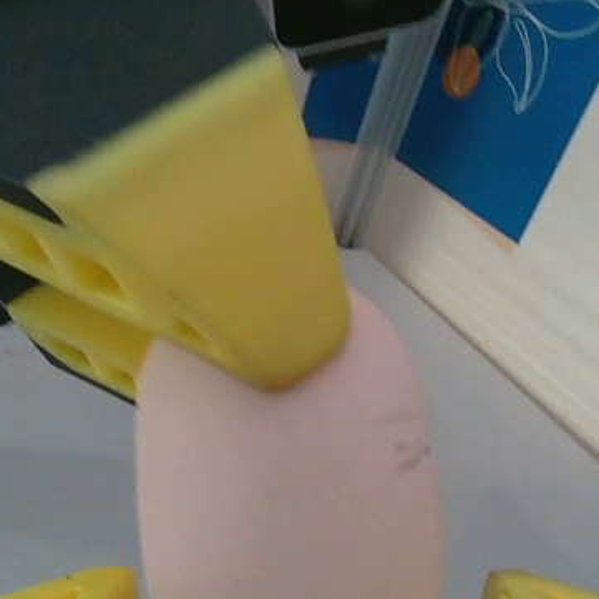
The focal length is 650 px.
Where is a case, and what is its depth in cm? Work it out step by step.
Location: (287, 533)
Edges: (140, 535), (437, 482)
Size in the image = √((437 - 140)² + (535 - 482)²) = 302 px
True size ≈ 3.8 cm
Depth = focal length × true size / size in the image = 650 × 3.8 / 302 = 8.2 cm
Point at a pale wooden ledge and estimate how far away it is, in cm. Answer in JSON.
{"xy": [571, 349], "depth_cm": 68.8}
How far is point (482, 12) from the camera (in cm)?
75.6
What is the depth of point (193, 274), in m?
0.07
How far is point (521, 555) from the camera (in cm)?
50.7
